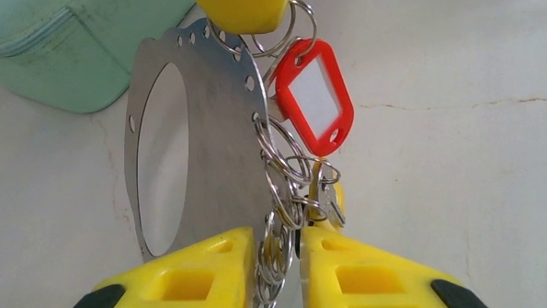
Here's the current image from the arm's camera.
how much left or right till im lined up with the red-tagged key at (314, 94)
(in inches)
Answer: 0.4 right
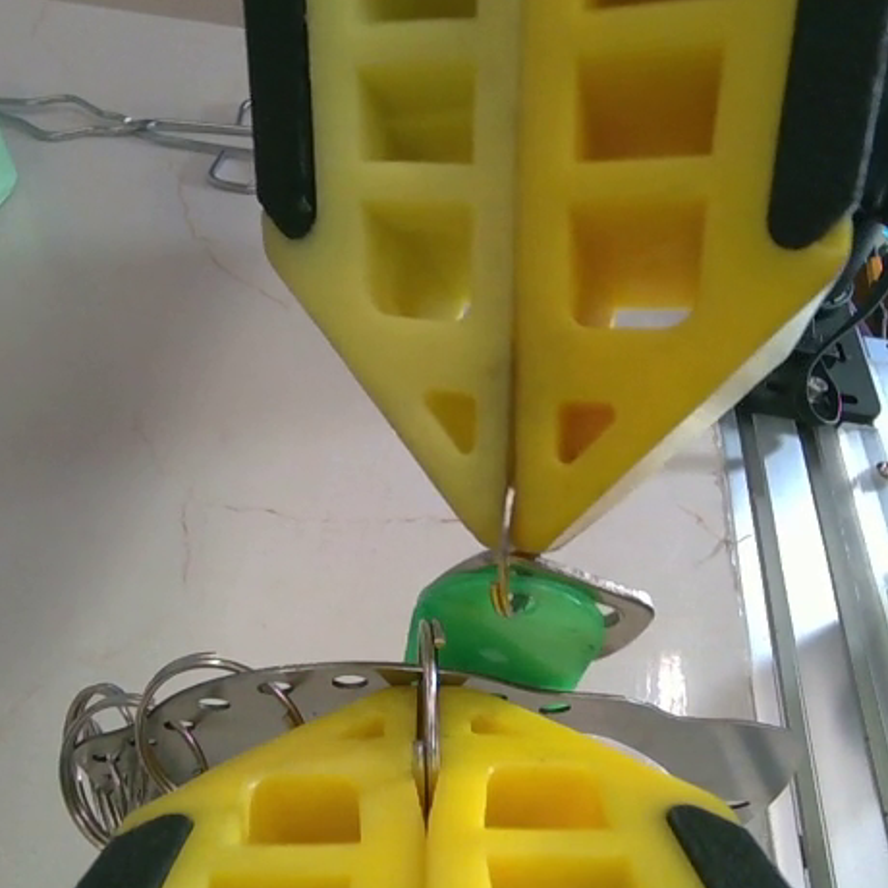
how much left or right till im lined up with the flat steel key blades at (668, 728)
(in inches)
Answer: 1.4 right
